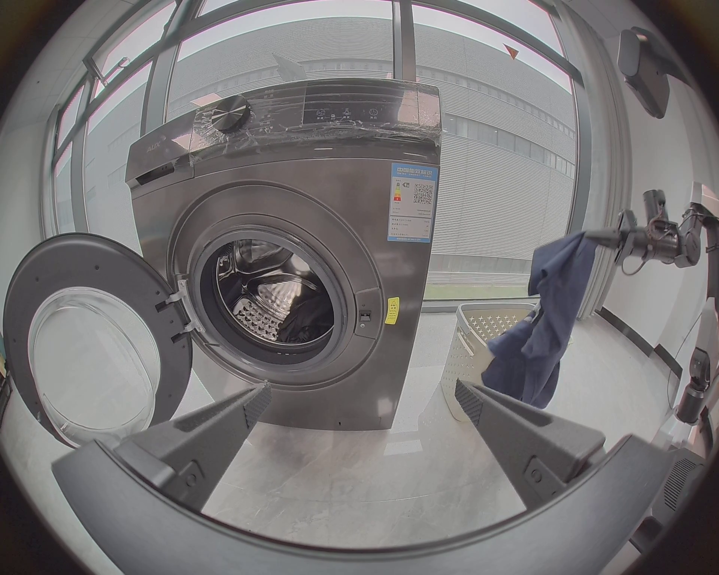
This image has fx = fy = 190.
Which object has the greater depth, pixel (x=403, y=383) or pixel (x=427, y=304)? pixel (x=427, y=304)
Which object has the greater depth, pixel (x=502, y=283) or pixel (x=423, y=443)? pixel (x=502, y=283)
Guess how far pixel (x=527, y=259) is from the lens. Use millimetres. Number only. 1151
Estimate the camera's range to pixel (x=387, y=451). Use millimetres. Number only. 481
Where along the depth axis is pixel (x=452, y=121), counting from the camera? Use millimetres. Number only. 778
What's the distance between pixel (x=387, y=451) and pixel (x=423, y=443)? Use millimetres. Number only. 117
